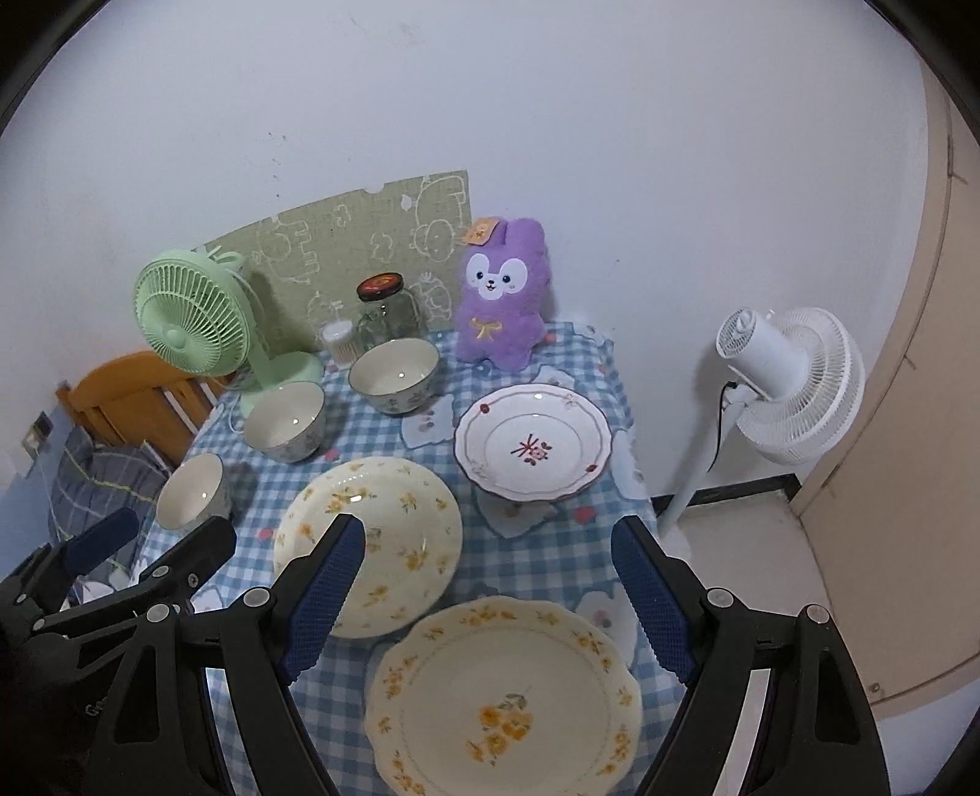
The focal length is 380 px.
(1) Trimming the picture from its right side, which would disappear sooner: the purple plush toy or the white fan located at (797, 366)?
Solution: The white fan.
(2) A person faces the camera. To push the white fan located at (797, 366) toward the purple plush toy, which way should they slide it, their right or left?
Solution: Right.
